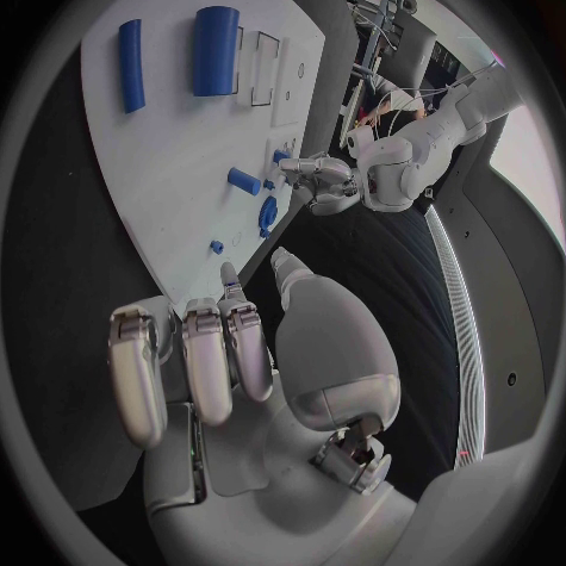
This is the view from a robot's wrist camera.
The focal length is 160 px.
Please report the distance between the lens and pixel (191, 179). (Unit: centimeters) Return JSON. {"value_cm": 12.2}
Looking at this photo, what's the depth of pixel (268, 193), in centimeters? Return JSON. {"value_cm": 30.6}
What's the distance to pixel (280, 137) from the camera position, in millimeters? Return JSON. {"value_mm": 233}
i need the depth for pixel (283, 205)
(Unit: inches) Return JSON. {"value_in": 16.5}
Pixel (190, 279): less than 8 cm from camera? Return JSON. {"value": false}
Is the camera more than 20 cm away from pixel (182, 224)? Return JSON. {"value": false}
